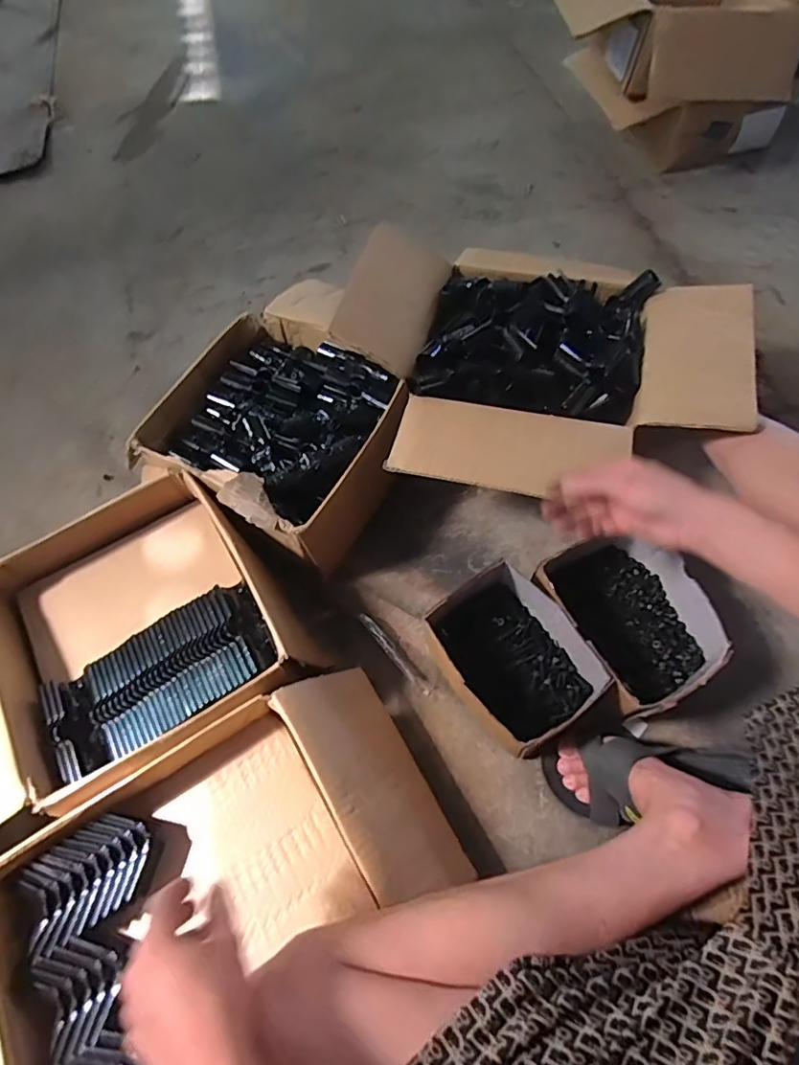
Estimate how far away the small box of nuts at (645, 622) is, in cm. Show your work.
Edge pixels: (574, 545), (677, 705)
Physical span ≈ 23.9 cm
Apparent span = sqrt((677 - 574)^2 + (705 - 545)^2) = 190 px
Focal length ≈ 540 px
Distance from the camera = focal length * physical span / apparent span = 540 * 23.9 / 190 = 67.9 cm
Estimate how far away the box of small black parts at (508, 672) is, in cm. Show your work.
Edge pixels: (458, 588), (571, 726)
Physical span ≈ 22.0 cm
Apparent span = sqrt((571 - 458)^2 + (726 - 588)^2) = 178 px
Distance from the camera = focal length * physical span / apparent span = 540 * 22.0 / 178 = 66.7 cm
